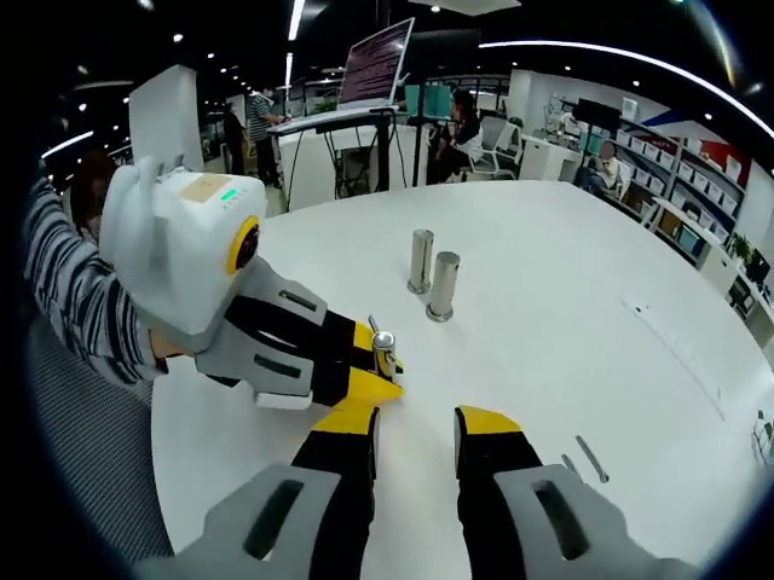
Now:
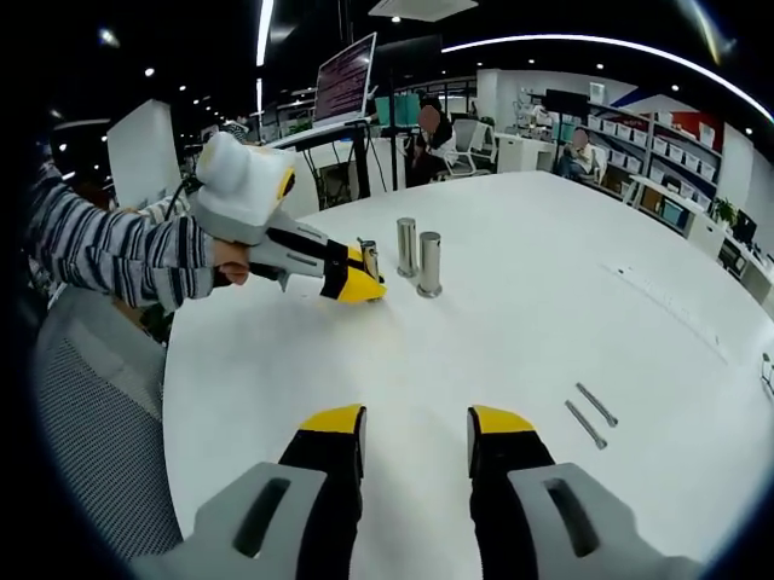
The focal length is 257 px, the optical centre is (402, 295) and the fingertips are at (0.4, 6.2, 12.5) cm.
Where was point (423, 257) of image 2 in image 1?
[438, 279]
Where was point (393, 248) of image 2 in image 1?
[406, 257]
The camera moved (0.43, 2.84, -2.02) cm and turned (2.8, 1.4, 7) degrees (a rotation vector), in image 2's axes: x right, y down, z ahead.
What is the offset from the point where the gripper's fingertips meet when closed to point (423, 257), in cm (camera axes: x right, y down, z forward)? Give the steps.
Same point in image 1: (438, 279)
Lens distortion: small
Corrected for the turn = (438, 279) rotated by (-2.8, -1.4, -7) degrees = (430, 288)
Disparity in y = 288 − 257 = 31 px
Pixels from centre = 288 − 295 = -7 px
Depth = (focal length × move down − pixels from centre × move ahead) ÷ disparity = (257 × 2.84 − (-7) × (-2.02)) ÷ 31 = (729.88 − 14.14) ÷ 31 = 715.74 ÷ 31 = 23.1 cm
Right of the camera = (x − centre x) × depth ÷ focal length = (423 − 402) × 23.1 ÷ 257 = 1.9 cm
Down from the camera = (y − centre y) × depth ÷ focal length = (257 − 295) × 23.1 ÷ 257 = -3.4 cm
Offset = (right, down, depth) − fingertips = (1.9, -3.4, 23.1) − (0.4, 6.2, 12.5) = (1.5, -9.6, 10.6) cm
Between the fingers? no
